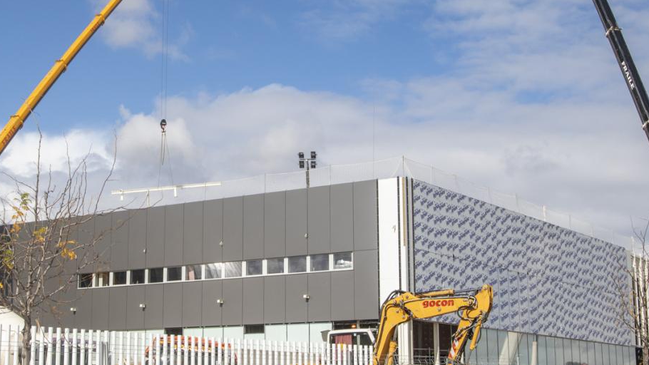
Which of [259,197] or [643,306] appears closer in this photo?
[259,197]

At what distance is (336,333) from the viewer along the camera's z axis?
104ft

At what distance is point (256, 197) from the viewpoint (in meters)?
38.1

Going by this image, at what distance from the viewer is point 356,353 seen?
28.5m

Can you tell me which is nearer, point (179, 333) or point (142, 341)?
point (142, 341)

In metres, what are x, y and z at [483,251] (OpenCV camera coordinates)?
(5.92, 2.56, 39.71)

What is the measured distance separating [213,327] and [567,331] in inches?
624

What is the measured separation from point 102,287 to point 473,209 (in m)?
14.7

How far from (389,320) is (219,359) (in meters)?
6.25

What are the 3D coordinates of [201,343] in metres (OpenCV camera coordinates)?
(-2.79, 3.67, 23.61)

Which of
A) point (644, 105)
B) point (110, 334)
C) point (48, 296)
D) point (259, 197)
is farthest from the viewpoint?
point (644, 105)

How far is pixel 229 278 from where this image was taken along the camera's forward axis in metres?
38.0

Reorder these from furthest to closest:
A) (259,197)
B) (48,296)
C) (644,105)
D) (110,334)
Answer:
(644,105), (259,197), (110,334), (48,296)

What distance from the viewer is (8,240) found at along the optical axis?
72.3 feet

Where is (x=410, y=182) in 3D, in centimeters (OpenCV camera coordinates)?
(290, -2, 3581)

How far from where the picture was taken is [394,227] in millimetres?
35407

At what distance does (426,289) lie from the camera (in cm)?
3589

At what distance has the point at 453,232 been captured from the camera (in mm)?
38224

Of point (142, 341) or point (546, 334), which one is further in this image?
point (546, 334)

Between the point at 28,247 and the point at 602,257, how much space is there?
36766 millimetres

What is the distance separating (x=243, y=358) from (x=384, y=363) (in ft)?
17.4

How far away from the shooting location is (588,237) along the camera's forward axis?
48.2 m

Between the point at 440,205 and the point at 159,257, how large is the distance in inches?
424
